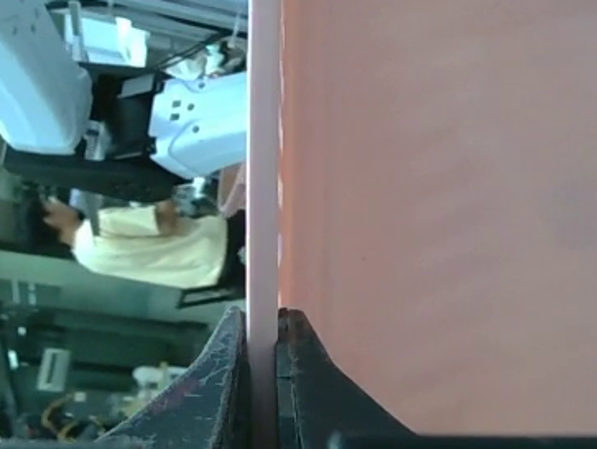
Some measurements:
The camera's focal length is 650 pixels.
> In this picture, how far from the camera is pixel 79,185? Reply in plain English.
The camera is separated from pixel 79,185 by 488mm.
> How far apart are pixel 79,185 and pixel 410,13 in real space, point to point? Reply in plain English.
The segment joining pixel 79,185 and pixel 410,13 has a length of 344mm.
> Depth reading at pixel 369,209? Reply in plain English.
In this image, the depth of pixel 369,209 is roughly 210mm.
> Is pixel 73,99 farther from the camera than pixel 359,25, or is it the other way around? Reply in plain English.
Of the pair pixel 73,99 and pixel 359,25, the one farther out is pixel 73,99.
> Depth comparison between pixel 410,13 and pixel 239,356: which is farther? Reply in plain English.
In terms of distance to the camera, between pixel 410,13 and pixel 239,356 the larger belongs to pixel 410,13.
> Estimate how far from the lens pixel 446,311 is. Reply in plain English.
The estimated depth of pixel 446,311 from the camera is 213mm.
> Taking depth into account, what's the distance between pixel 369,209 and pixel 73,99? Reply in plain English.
Pixel 369,209 and pixel 73,99 sit about 303mm from each other.
